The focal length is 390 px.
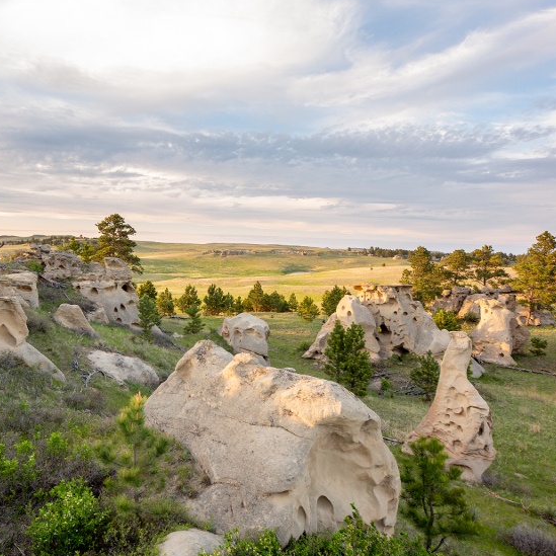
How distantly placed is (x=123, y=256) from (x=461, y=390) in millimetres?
53351

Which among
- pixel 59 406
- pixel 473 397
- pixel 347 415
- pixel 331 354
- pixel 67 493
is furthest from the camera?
pixel 331 354

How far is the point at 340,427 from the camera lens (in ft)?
29.8

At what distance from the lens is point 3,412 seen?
11.5m

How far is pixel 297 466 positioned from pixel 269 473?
60 cm

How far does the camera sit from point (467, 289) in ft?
228

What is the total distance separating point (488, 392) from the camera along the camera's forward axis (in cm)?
3430

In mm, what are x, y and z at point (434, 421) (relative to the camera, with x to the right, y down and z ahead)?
(8059, 7417, 20441)

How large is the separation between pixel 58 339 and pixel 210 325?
34836mm

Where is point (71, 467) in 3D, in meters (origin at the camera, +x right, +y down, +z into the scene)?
(-4.71, 4.31, 8.68)

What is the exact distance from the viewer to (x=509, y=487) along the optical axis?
59.9 ft

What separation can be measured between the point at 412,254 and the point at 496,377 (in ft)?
127

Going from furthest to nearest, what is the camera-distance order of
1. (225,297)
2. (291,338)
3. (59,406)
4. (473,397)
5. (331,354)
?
1. (225,297)
2. (291,338)
3. (331,354)
4. (473,397)
5. (59,406)

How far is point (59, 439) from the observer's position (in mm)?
8968

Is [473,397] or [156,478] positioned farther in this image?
[473,397]

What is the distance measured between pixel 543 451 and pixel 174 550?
78.6 feet

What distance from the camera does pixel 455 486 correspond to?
1776 centimetres

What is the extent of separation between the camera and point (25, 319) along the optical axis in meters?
17.2

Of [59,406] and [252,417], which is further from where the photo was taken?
[59,406]

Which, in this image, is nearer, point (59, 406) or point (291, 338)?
point (59, 406)

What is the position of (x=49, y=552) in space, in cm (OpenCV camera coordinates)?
(-388, 464, 647)

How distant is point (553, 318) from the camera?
67.3m

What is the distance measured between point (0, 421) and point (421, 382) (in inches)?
1181
